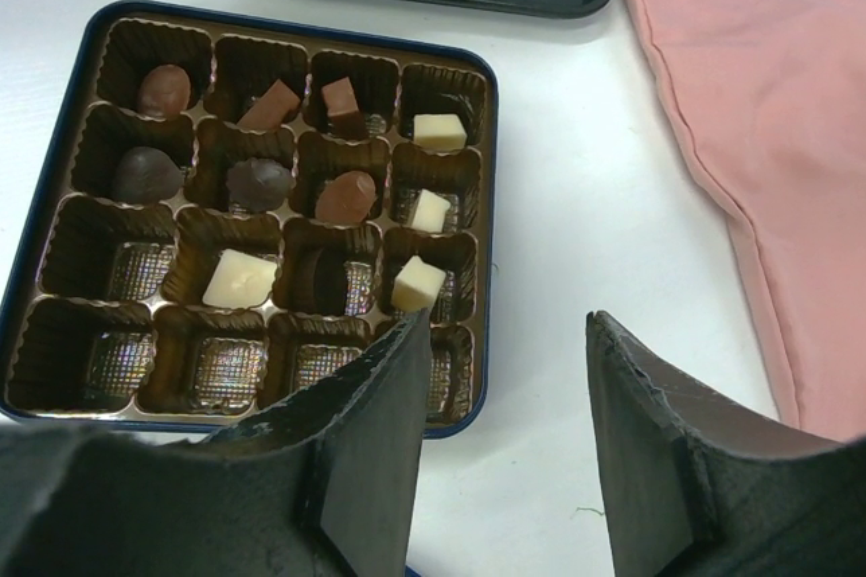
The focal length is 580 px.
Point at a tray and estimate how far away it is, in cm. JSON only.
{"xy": [114, 354], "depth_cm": 25.7}
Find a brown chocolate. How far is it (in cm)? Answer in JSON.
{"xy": [347, 197], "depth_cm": 28.7}
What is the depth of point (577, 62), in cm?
37.1
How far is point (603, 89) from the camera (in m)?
0.369
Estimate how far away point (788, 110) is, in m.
0.361
